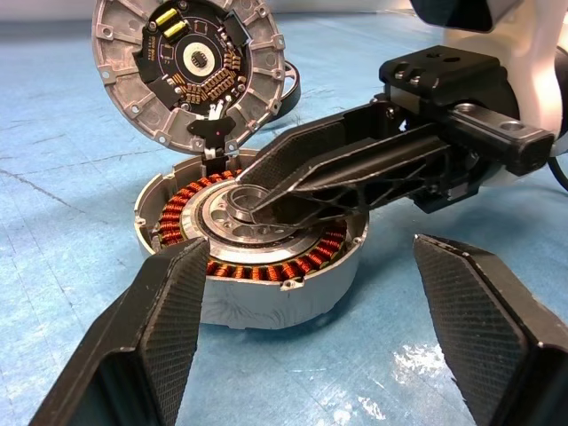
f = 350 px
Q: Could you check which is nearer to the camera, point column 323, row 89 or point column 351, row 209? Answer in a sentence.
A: Between point column 323, row 89 and point column 351, row 209, the lens is nearest to point column 351, row 209.
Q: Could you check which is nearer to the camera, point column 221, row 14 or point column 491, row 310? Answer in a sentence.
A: Between point column 221, row 14 and point column 491, row 310, the lens is nearest to point column 491, row 310.
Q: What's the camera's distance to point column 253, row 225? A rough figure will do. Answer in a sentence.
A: The camera is separated from point column 253, row 225 by 14 cm.
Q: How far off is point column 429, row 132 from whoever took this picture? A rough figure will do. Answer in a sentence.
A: Point column 429, row 132 sits 13 cm from the camera.
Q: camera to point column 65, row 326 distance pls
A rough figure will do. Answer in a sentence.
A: Point column 65, row 326 has a depth from the camera of 13 cm.
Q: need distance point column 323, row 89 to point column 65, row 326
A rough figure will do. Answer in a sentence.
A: The actual distance between point column 323, row 89 and point column 65, row 326 is close to 32 cm.
